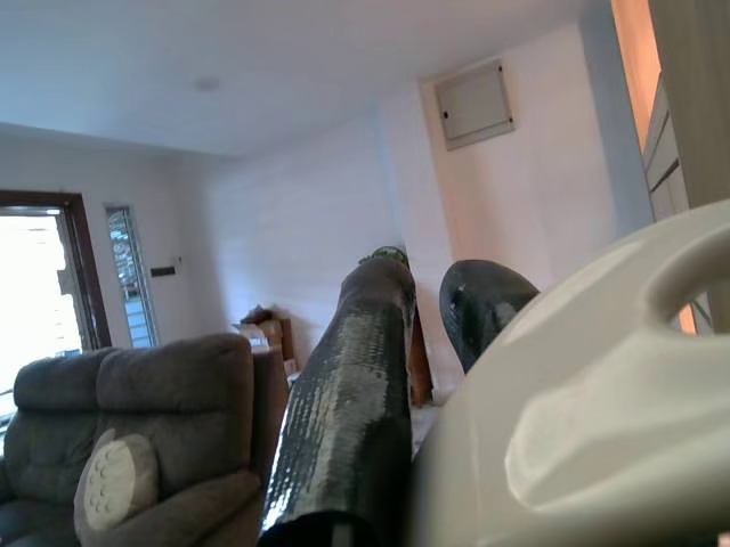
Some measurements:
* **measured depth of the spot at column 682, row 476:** 2in.
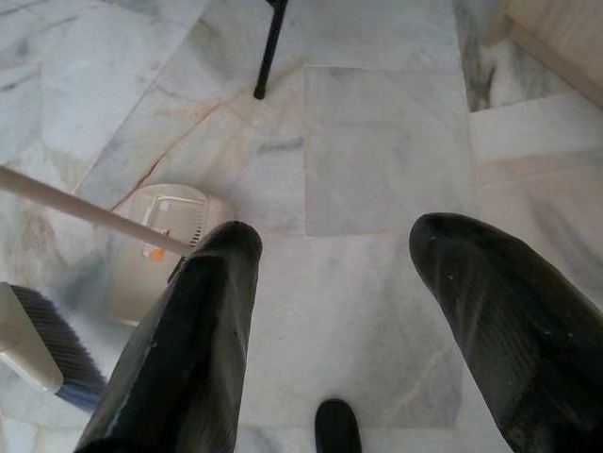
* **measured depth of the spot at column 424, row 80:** 31in.
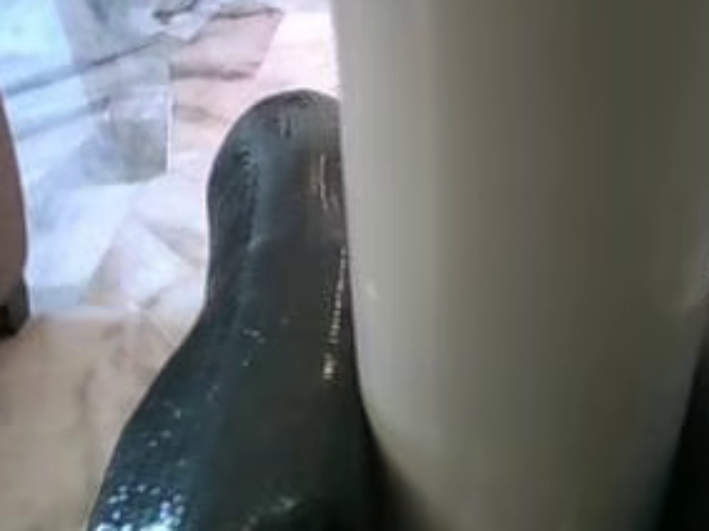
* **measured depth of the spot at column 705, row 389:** 3in.
